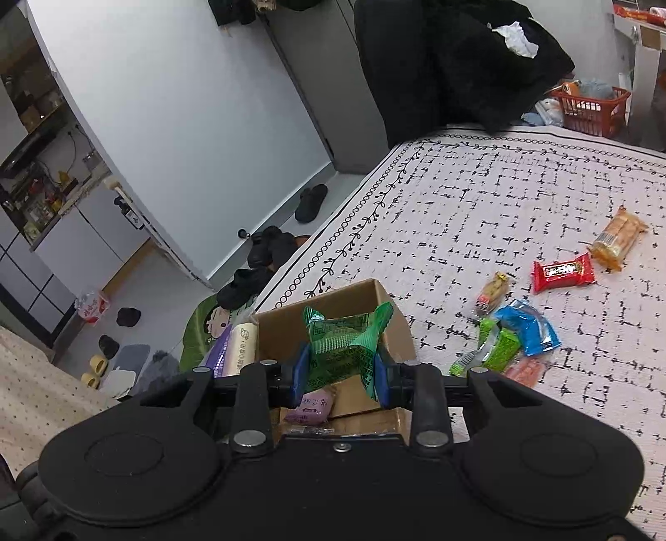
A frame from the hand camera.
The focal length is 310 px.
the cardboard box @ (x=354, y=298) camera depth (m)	0.258
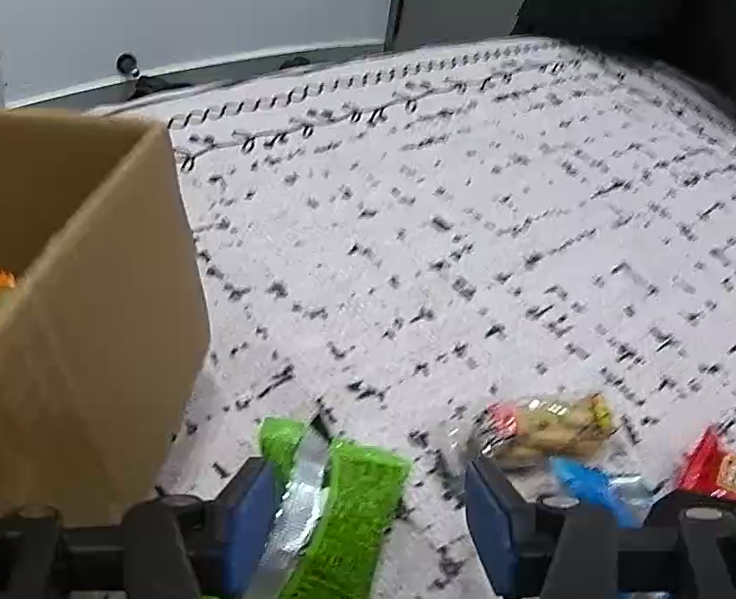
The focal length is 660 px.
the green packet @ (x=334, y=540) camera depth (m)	0.164
